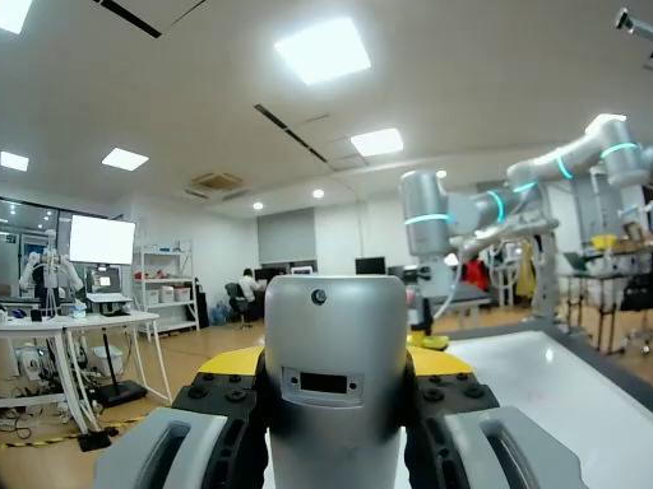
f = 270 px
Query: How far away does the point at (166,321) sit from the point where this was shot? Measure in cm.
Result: 405.6
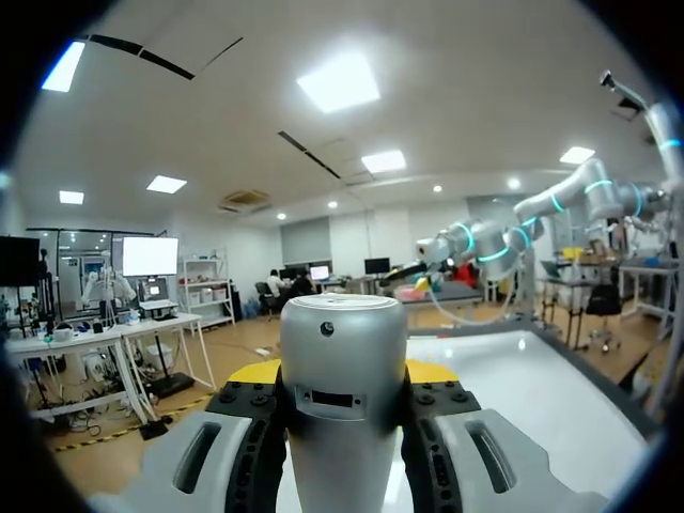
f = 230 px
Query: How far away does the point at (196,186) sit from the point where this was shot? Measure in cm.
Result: 303.2
